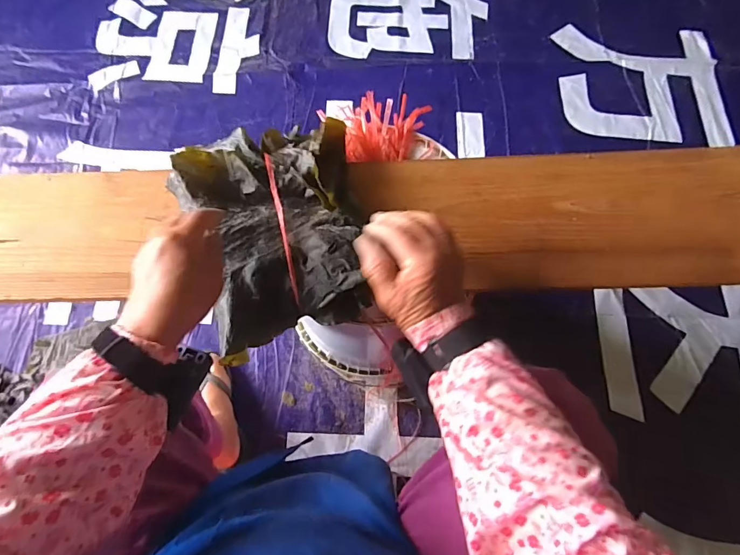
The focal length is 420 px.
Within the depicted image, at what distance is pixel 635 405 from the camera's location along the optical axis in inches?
32.59

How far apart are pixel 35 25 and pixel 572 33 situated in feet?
4.843

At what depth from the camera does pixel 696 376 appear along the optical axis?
2.763 ft

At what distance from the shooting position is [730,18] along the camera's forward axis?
1139mm

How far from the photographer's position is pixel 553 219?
46.6 centimetres

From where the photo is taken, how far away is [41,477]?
262mm

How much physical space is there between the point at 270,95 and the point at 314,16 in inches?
11.34

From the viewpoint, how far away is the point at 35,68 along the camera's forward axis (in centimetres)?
109.7

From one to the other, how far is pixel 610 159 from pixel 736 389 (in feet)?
2.340

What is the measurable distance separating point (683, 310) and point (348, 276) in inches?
33.29

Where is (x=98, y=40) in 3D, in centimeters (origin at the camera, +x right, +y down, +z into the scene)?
(-73.7, -64.4, 112.2)

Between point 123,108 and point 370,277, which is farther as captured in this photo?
point 123,108

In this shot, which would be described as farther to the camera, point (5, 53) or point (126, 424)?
point (5, 53)

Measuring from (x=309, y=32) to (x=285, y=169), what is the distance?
2.909 ft

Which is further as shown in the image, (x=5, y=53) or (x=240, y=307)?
(x=5, y=53)

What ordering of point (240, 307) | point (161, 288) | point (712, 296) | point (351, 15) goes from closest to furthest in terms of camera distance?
point (161, 288) < point (240, 307) < point (712, 296) < point (351, 15)

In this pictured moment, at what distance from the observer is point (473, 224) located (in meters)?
0.462

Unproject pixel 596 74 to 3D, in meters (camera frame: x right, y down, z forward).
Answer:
(0.589, -0.529, 1.083)

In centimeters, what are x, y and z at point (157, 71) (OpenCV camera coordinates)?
(-55.7, -53.8, 108.3)

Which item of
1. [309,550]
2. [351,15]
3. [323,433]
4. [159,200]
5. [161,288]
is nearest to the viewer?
[309,550]

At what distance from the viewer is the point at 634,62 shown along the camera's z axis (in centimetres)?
110.0

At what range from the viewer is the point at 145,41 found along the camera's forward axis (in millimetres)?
1121

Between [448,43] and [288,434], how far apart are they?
1.055 metres
